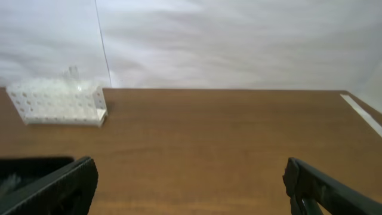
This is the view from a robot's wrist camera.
Input: Which side would I find the rack near 57,102 on relative to my fingers, left or right?
A) left B) right
Output: A)
Input: Which side would I find the tray near 23,170 on relative to my fingers, left or right?
A) left B) right
Output: A)
Input: Which side would I find the upright tube near 73,71 on relative to my fingers, left or right?
A) right B) left
Output: B)
